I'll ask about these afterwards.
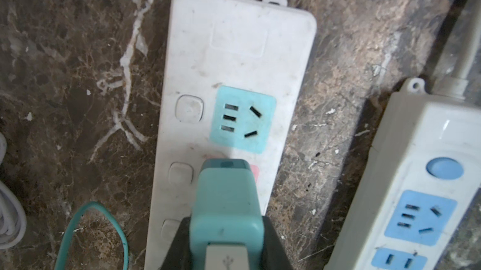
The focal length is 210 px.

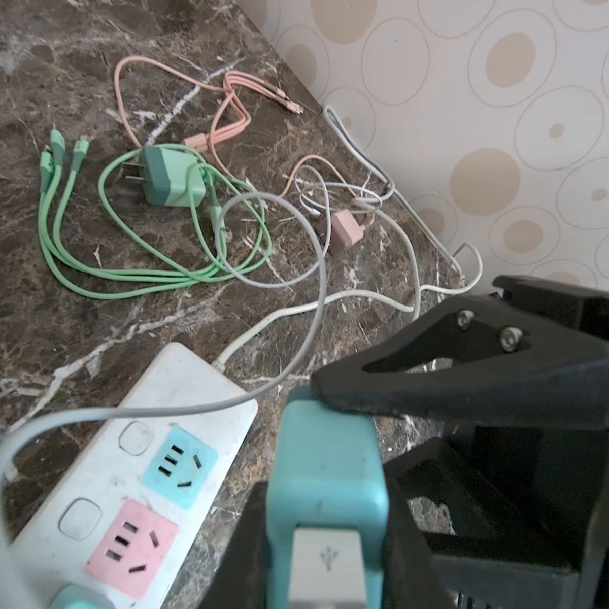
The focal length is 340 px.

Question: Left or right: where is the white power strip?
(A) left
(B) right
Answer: (A) left

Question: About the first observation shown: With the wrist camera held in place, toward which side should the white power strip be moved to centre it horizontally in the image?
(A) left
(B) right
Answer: (A) left

